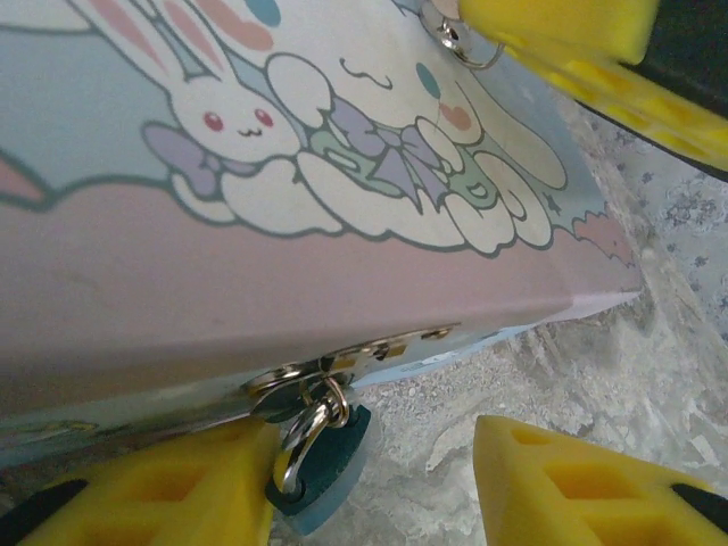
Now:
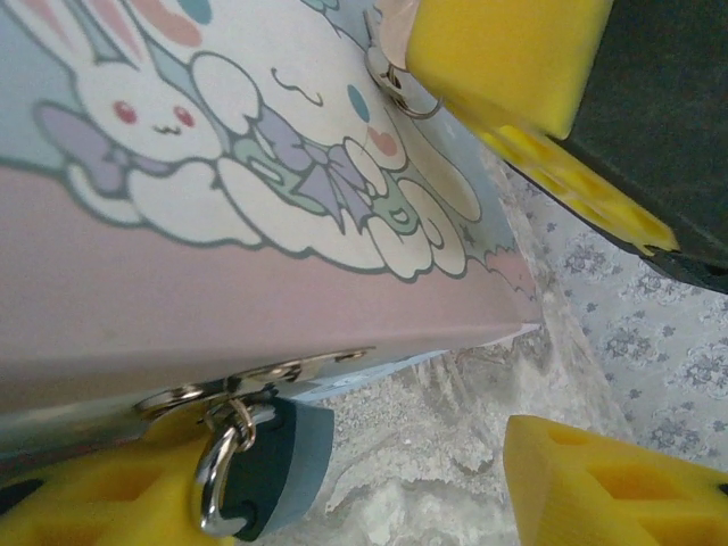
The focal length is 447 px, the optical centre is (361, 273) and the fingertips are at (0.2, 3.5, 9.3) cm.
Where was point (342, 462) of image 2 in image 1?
[439, 425]
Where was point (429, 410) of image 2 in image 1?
[522, 374]
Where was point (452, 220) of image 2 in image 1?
[534, 189]
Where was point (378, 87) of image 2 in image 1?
[445, 59]
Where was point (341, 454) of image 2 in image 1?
[437, 417]
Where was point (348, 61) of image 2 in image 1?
[414, 39]
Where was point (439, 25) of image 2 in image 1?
out of view
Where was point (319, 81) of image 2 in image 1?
[386, 64]
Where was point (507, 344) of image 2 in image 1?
[603, 305]
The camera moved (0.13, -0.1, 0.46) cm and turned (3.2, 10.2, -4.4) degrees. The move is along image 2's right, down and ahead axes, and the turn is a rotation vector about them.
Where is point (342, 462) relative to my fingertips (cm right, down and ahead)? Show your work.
Same point in image 1: (439, 425)
Lens distortion: small
Without the rotation = (439, 425) rotated by (-3.2, -10.2, 4.4) degrees = (347, 454)
Parallax in y = 454 − 462 = -8 px, too small to triangulate
Depth ≈ 14.1 cm
Right of the camera = (x − centre x) × depth / focal length = (342 − 361) × 14.1 / 447 = -0.6 cm
Down from the camera = (y − centre y) × depth / focal length = (462 − 273) × 14.1 / 447 = 6.0 cm
From the fingertips = (right, down, depth) − fingertips = (-0.6, 6.0, 14.1) − (0.2, 3.5, 9.3) = (-0.8, 2.5, 4.8) cm
Would the fingertips close on that exact spot? no
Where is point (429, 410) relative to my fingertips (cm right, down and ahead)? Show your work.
Same point in image 1: (522, 374)
Lens distortion: small
Without the rotation = (522, 374) rotated by (-3.2, -10.2, 4.4) degrees = (430, 404)
Parallax in y = 404 − 410 = -6 px, too small to triangulate
Depth ≈ 19.4 cm
Right of the camera = (x − centre x) × depth / focal length = (429 − 361) × 19.4 / 447 = 3.0 cm
Down from the camera = (y − centre y) × depth / focal length = (410 − 273) × 19.4 / 447 = 5.9 cm
From the fingertips = (right, down, depth) − fingertips = (3.0, 5.9, 19.4) − (0.2, 3.5, 9.3) = (2.8, 2.4, 10.1) cm
Would the fingertips close on that exact spot? no
